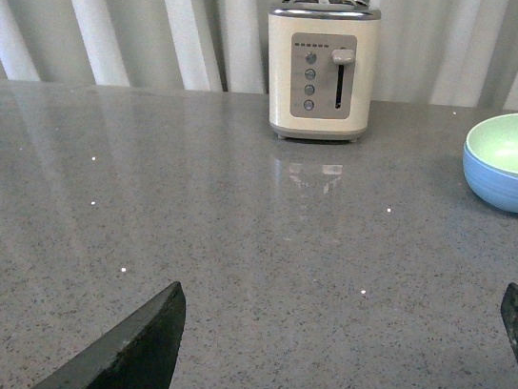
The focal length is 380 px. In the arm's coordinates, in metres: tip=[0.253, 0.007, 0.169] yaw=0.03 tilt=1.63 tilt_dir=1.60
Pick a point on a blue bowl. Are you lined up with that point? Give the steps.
Blue bowl: pixel (512, 194)
Spot straight below the gripper: below the picture
Error right in the picture: about 0.203 m
Error up in the picture: about 0.268 m
Picture right, in the arm's axes = (cos(yaw), sin(yaw)) = (cos(0.03), sin(0.03)) = (1.000, 0.030)
Picture up, in the arm's axes = (-sin(yaw), cos(yaw)) = (-0.030, 1.000)
Move = error right * picture right + error up * picture up = 0.203 * (1.000, 0.030) + 0.268 * (-0.030, 1.000) = (0.195, 0.274) m
New position = tip + move = (0.253, 0.007) + (0.195, 0.274) = (0.448, 0.281) m
Distance to move = sqrt(0.195^2 + 0.274^2) = 0.336 m
Lined up (within 0.02 m)? 0.336 >= 0.02, so no
